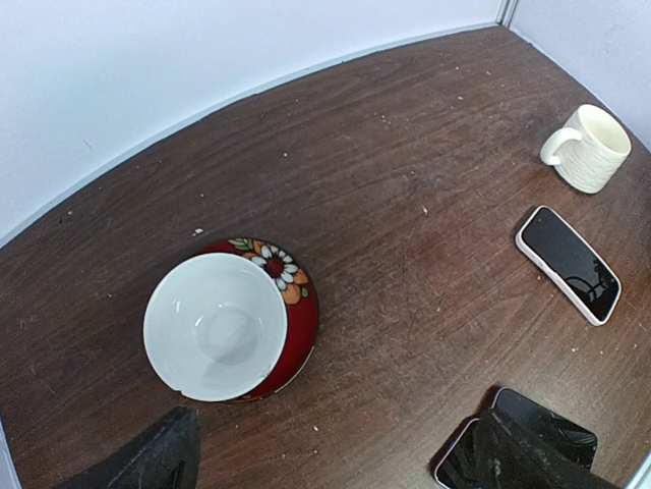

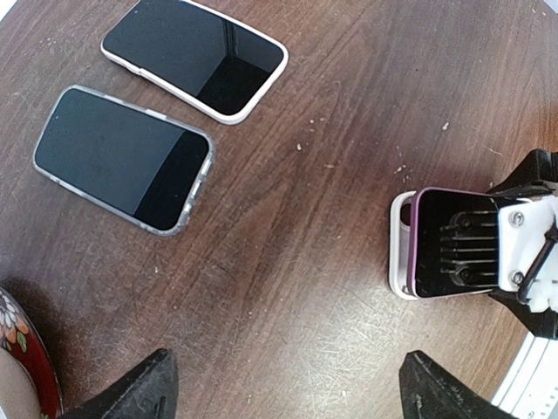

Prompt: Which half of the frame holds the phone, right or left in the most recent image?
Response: left

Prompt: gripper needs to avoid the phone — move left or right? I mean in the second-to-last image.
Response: left

